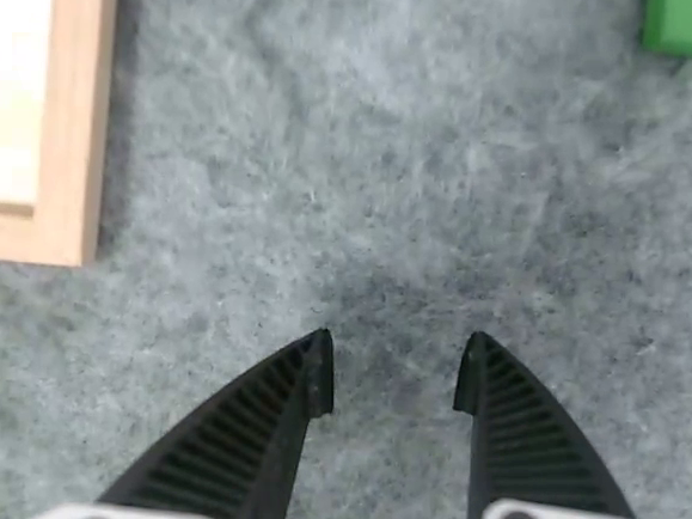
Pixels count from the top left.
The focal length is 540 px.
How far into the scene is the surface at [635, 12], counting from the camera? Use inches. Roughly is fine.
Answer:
Around 5 inches
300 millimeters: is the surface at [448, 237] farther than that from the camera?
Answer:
No
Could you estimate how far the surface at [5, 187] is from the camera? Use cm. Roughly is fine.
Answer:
Around 12 centimeters
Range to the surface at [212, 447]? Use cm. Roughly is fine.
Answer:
Around 9 centimeters
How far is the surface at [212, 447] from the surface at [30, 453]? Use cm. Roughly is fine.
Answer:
Around 7 centimeters
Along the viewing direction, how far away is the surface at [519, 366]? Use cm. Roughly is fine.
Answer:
Around 11 centimeters
